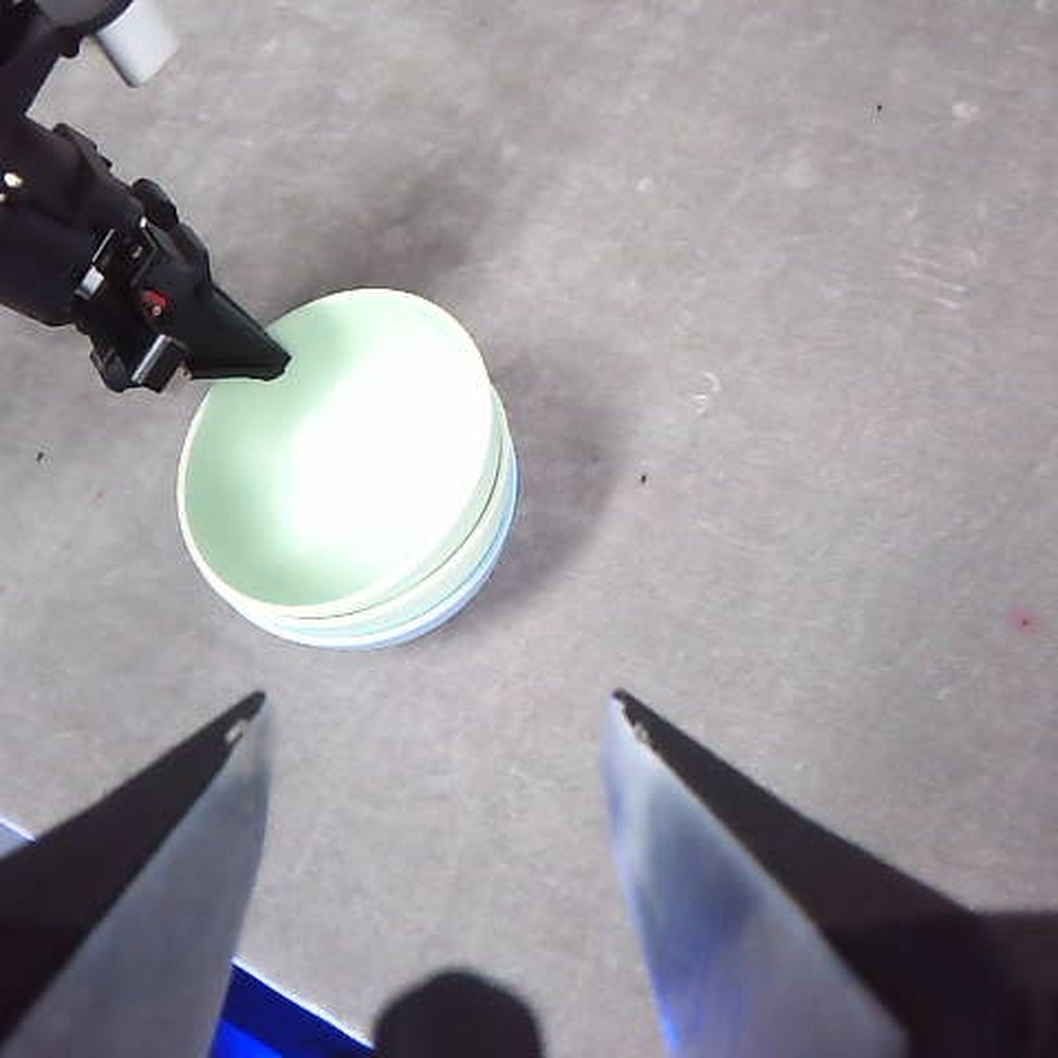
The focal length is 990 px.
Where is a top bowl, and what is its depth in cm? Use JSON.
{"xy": [331, 479], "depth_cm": 43.1}
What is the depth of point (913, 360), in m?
0.441
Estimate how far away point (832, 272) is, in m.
0.466
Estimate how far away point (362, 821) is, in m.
0.405
